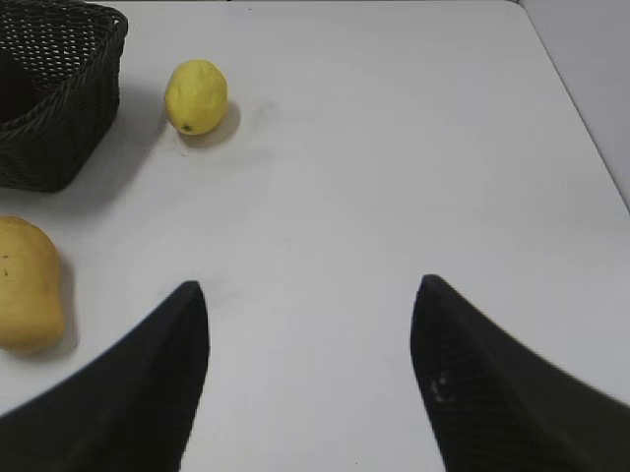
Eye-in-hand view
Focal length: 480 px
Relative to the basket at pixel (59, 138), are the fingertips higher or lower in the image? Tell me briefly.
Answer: In the image, the fingertips appear lower than the basket at pixel (59, 138).
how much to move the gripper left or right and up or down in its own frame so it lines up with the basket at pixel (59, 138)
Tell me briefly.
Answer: You'd move 19.8 centimeters left and 3.0 centimeters down.
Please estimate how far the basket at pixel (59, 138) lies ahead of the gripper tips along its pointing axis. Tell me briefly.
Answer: I'd say 28.9 centimeters.
